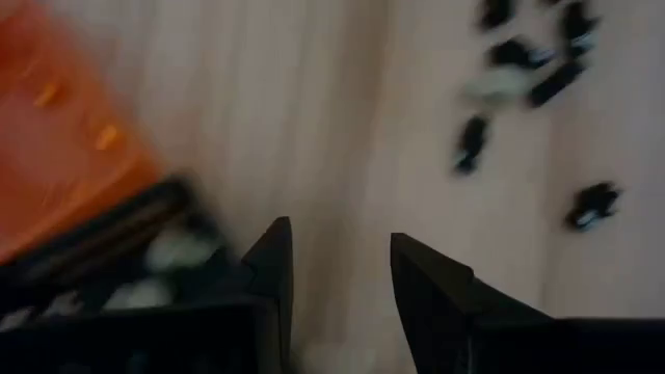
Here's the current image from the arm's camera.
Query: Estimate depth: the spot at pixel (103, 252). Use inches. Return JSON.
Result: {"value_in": 6.7}
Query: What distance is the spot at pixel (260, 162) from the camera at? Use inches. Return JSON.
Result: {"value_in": 7.9}
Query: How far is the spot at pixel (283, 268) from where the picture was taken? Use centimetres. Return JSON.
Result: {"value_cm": 7.9}
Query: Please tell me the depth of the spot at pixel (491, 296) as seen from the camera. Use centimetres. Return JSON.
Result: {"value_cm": 6.2}
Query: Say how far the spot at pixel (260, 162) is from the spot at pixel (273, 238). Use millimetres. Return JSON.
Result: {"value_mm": 114}
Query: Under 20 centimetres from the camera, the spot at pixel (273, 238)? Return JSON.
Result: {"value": true}
